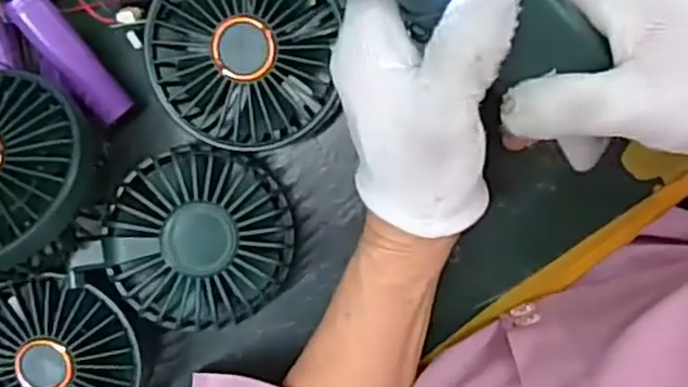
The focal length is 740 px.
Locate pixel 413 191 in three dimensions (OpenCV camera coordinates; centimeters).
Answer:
(2.7, -0.1, 29.1)

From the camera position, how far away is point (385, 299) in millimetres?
315

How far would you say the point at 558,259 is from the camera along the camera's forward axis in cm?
37.1

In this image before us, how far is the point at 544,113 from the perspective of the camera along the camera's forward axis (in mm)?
292

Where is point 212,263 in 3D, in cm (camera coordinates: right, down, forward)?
(-5.8, 3.1, 32.9)

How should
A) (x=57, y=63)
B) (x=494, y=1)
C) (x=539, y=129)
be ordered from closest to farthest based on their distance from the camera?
(x=494, y=1) → (x=539, y=129) → (x=57, y=63)

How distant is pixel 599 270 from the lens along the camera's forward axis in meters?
0.38

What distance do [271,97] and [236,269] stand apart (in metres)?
0.09

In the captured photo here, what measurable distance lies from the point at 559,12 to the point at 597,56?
24mm

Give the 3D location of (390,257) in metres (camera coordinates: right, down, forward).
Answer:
(0.019, 0.027, 0.308)

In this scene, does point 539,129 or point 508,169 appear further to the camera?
point 508,169

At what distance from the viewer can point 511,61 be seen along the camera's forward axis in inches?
11.60

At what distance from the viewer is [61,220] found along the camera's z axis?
303mm

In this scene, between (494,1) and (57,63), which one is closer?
(494,1)

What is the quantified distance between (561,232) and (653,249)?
0.06 metres

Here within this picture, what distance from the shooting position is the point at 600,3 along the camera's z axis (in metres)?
0.30

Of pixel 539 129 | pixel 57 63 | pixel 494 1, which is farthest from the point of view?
pixel 57 63

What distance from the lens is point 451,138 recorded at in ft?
0.90

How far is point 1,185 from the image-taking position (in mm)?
303

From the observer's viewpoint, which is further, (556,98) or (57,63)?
(57,63)

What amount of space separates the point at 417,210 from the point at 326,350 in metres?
0.08

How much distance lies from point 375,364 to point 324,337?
0.03 meters

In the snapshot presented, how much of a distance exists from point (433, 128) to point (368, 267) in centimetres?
7.3
